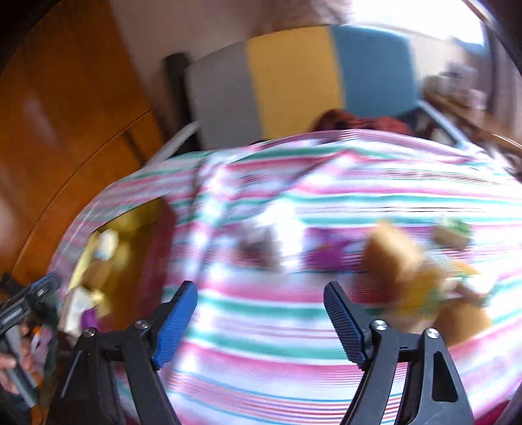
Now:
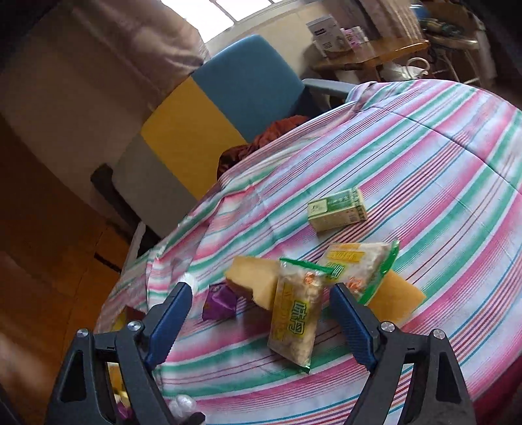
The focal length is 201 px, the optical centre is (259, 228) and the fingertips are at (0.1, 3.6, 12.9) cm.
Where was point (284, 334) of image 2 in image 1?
[409, 312]
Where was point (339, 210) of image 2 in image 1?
[459, 234]
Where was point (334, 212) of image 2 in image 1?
[455, 233]
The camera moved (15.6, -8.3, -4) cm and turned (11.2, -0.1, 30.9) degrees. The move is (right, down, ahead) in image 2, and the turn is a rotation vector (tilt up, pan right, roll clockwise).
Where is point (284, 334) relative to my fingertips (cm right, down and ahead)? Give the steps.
Same point in image 1: (409, 312)
Lens distortion: too large to triangulate
Depth ≈ 17.2 cm
Right of the camera ≈ 2.4 cm
Down from the camera ≈ 10.0 cm
Offset = (right, down, depth) - fingertips = (2.4, 10.0, 17.2) - (0.1, 3.6, 12.9) = (2.3, 6.4, 4.3) cm
Between the fingers? no
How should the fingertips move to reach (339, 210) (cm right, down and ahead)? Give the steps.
Same point in image 1: (459, 234)
Lens distortion: too large to triangulate
Depth ≈ 21.7 cm
Right of the camera ≈ 9.2 cm
Down from the camera ≈ -2.1 cm
Offset = (right, down, depth) - fingertips = (9.2, -2.1, 21.7) - (0.1, 3.6, 12.9) = (9.1, -5.7, 8.8) cm
Between the fingers? no
